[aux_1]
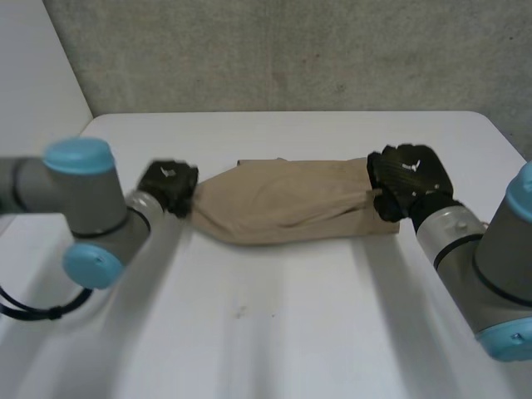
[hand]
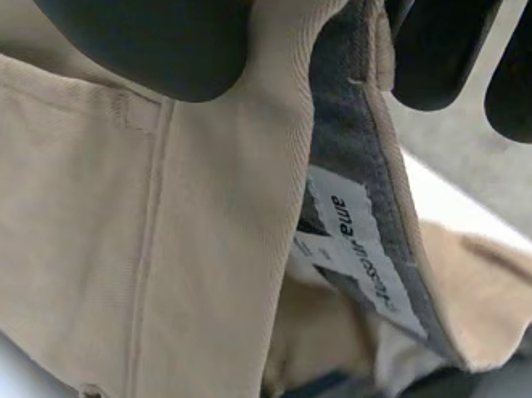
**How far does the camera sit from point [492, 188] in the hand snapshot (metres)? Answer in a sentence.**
It's roughly 0.646 m from the lens.

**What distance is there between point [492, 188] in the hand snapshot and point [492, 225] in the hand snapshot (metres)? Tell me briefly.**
Roughly 0.044 m.

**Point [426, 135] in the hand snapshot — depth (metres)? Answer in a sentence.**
Point [426, 135] in the hand snapshot sits about 0.668 m away.

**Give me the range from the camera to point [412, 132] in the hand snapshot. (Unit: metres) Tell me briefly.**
Around 0.676 m.

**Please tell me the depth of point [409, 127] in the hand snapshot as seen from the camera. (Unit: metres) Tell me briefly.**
Roughly 0.676 m.

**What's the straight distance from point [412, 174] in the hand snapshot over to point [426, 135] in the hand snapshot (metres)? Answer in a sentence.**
It comes to 0.058 m.

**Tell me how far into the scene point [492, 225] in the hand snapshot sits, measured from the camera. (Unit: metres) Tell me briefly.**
0.625 m or so.

